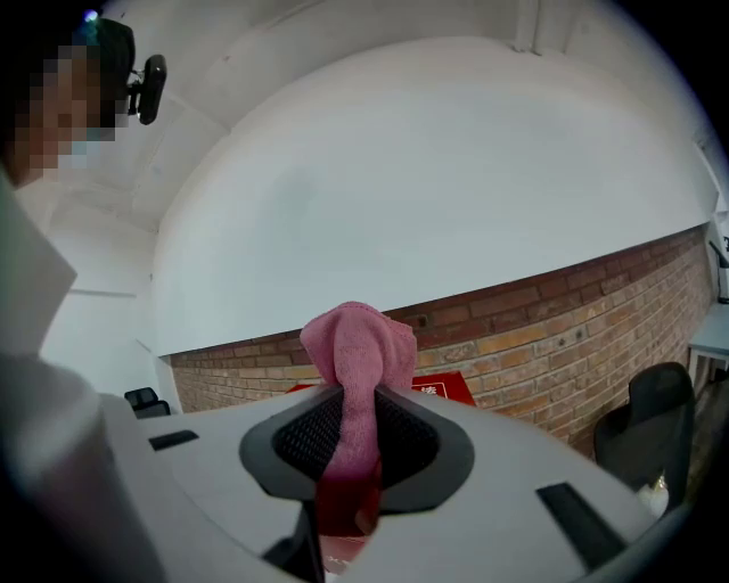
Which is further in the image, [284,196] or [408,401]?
[284,196]

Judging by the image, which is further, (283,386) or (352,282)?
(283,386)

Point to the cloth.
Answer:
(354, 353)

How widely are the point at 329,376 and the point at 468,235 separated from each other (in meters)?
0.422

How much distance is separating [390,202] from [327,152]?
345 millimetres

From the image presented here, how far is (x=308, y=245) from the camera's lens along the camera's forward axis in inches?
19.41

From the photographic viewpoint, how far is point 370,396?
10.0 centimetres

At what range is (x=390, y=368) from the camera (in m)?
0.112

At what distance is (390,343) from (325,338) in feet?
0.146

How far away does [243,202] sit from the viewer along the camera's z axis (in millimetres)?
632

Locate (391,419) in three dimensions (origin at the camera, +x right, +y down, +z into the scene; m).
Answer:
(0.017, 0.067, 0.085)

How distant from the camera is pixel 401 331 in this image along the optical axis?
0.407ft

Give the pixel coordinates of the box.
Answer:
(441, 388)

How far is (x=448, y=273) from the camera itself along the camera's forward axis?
14.43 inches

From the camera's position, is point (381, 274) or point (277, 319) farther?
point (277, 319)

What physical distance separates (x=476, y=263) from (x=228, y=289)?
2.851ft

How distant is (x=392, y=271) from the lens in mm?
409

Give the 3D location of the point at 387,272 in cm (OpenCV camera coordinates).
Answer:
(6.7, -6.9, 41.3)

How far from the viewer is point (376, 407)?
0.099 m
